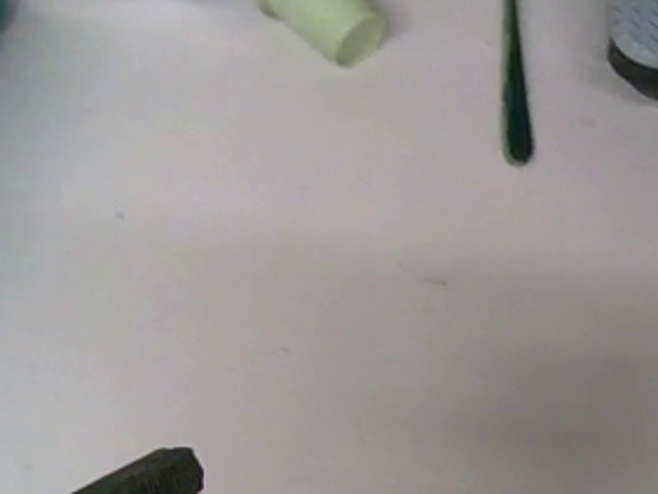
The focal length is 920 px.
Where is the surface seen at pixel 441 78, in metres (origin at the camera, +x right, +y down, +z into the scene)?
(0.042, -0.061, 0.346)

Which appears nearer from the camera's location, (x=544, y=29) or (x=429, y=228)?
(x=429, y=228)

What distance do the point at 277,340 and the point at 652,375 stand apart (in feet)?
0.381

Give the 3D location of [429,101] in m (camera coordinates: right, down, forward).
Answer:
(0.037, -0.052, 0.340)

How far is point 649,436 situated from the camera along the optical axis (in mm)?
260

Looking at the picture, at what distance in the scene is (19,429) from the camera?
0.276m

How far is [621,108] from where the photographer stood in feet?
1.090

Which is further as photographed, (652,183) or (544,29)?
(544,29)

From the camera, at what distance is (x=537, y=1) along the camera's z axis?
0.366 m

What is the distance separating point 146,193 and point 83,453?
9.4 cm

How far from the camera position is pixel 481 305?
29.0cm

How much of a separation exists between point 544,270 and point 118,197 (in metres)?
0.144

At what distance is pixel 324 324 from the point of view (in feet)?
0.950

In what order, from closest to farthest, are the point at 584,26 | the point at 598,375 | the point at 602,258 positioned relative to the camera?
1. the point at 598,375
2. the point at 602,258
3. the point at 584,26

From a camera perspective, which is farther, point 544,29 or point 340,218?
point 544,29

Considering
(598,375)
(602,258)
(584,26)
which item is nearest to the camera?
(598,375)

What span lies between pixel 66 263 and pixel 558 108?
177 millimetres

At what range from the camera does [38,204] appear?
1.065 feet

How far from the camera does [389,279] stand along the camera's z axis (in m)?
0.297

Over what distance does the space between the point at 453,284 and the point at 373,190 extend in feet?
0.150

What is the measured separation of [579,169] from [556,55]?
0.055 metres

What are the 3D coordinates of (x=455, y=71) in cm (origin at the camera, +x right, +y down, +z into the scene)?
(4.7, -6.4, 34.7)

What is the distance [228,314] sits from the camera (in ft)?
0.966
